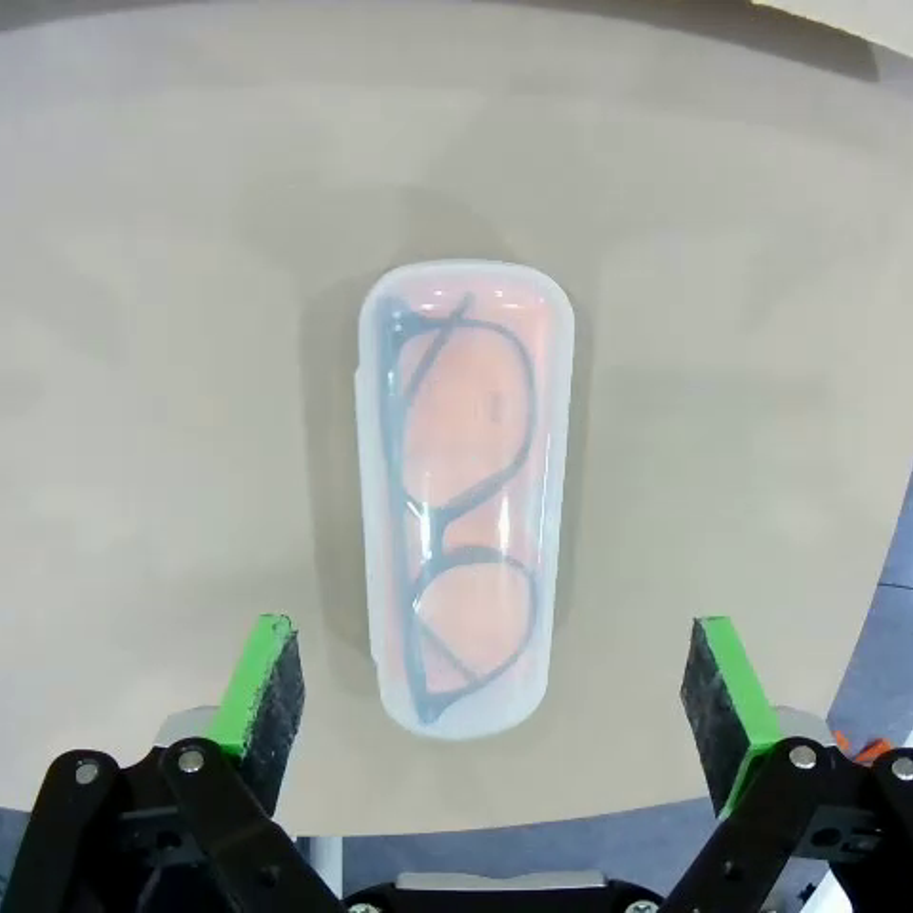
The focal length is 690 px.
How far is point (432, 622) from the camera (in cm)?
24.0
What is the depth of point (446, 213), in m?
0.194
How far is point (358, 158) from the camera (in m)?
0.183
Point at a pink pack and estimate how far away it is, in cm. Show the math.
Pixel: (461, 493)
Endpoints: (360, 496), (561, 505)
Size in the image = sqrt((561 - 360)^2 + (505 - 496)^2) = 201 px
True size: about 6.9 cm
Distance from the camera = focal length * true size / size in the image = 690 * 6.9 / 201 = 23.7 cm
